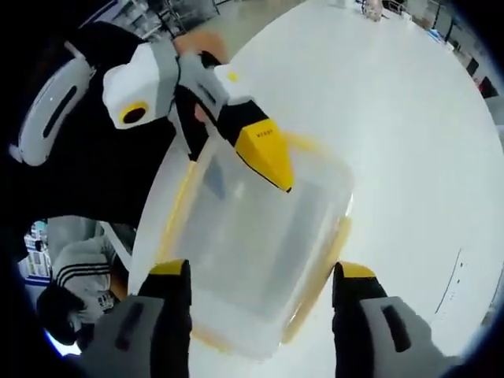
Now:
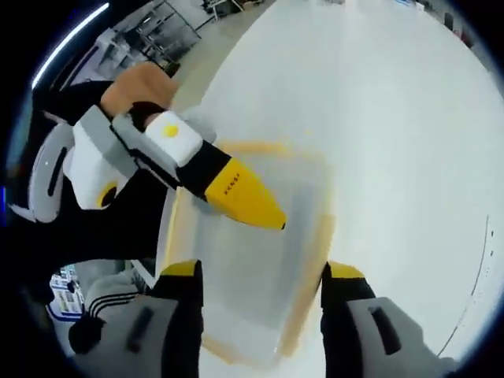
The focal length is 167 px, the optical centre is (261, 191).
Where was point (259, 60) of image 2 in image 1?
[286, 52]
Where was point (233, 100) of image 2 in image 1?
[254, 83]
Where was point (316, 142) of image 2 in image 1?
[330, 145]
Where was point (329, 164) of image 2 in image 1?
[339, 167]
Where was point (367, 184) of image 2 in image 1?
[367, 192]
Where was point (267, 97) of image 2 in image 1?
[290, 89]
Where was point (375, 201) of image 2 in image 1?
[371, 208]
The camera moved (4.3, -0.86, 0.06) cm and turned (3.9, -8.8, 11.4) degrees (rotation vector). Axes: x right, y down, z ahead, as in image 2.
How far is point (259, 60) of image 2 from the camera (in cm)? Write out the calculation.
In image 1: (286, 52)
Lens distortion: too large to triangulate
Estimated depth ≈ 28.5 cm
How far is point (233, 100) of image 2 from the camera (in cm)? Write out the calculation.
In image 1: (254, 83)
Lens distortion: too large to triangulate
Estimated depth ≈ 27.4 cm
